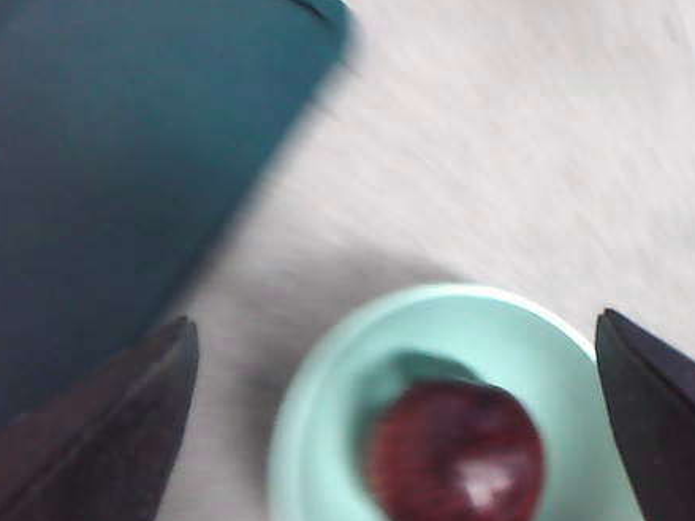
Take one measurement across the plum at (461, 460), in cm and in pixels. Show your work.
Physical size ≈ 6.1 cm
Edges: (366, 460), (543, 460)
Size in the image = 543 − 366 = 177 px
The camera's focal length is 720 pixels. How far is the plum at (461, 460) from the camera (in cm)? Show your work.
Depth = focal length × physical size ÷ size in the image = 720 × 6.1 ÷ 177 = 24.8 cm
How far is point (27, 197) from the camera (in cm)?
31.2
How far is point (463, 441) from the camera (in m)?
0.234
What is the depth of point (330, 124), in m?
0.340
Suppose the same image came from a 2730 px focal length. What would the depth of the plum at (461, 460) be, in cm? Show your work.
Depth = focal length × physical size ÷ size in the image = 2730 × 6.1 ÷ 177 = 94.1 cm
